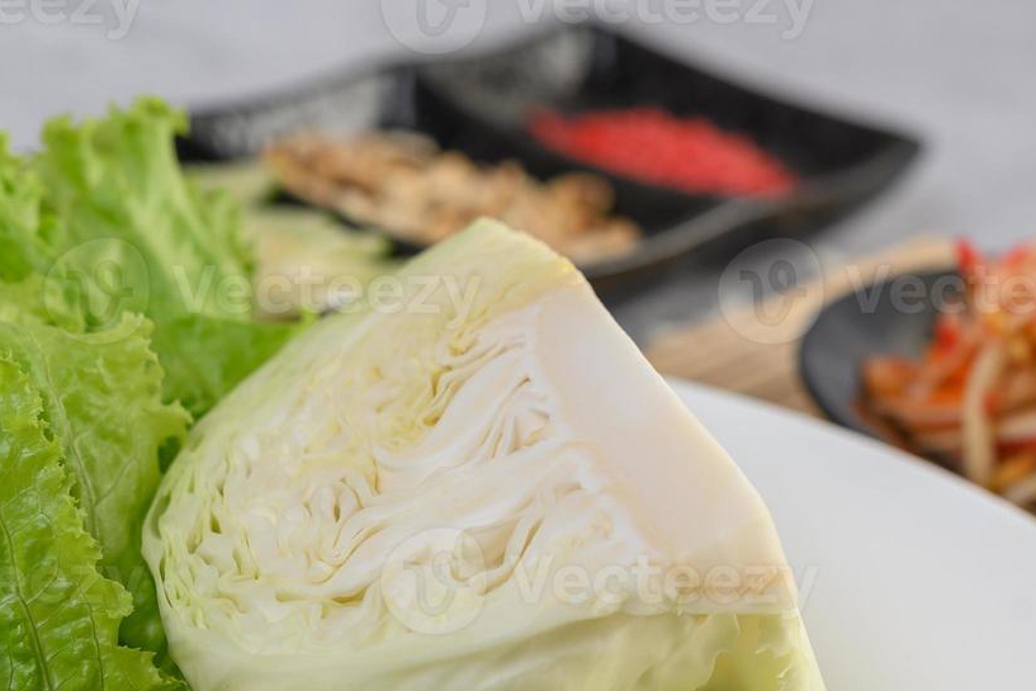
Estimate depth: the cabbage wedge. From the viewpoint of this photo, the cabbage wedge is 37.1 cm away.
